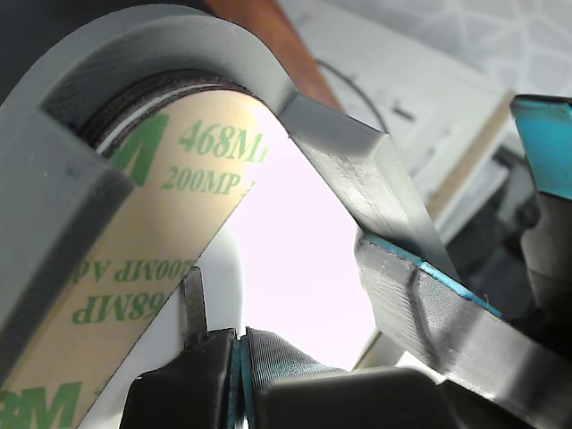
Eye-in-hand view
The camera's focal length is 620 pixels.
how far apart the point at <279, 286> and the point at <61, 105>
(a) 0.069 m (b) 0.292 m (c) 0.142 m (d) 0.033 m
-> a
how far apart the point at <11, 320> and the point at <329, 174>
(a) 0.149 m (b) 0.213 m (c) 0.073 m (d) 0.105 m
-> c
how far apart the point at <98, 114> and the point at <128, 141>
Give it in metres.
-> 0.007 m
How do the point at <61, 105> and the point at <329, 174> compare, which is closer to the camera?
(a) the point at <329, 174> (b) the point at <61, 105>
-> b
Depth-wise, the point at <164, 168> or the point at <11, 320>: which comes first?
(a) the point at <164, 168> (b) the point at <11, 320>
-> b
